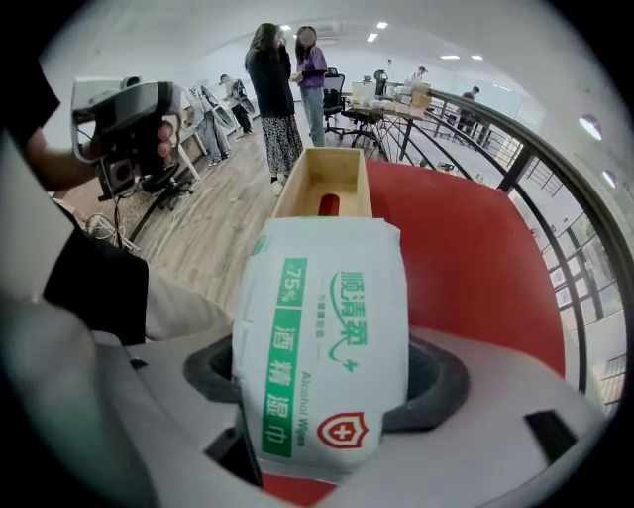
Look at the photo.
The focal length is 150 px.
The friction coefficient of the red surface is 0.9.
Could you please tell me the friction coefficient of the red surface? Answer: It is 0.9.
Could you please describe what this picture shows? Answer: A gripper holds a white and green packet of alcohol wipes in front of a wooden box and a red surface, with people standing and desks in a bright office-like room behind.
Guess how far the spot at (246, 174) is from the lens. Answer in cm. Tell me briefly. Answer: Roughly 185.9 cm.
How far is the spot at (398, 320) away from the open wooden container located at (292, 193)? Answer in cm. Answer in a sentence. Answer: It's about 21.8 cm.
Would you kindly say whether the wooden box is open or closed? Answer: The wooden box is open at the top.
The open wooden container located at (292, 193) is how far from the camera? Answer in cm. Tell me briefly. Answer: About 22.6 cm from the camera.
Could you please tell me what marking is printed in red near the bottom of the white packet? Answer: It is a red shield with a cross inside it.
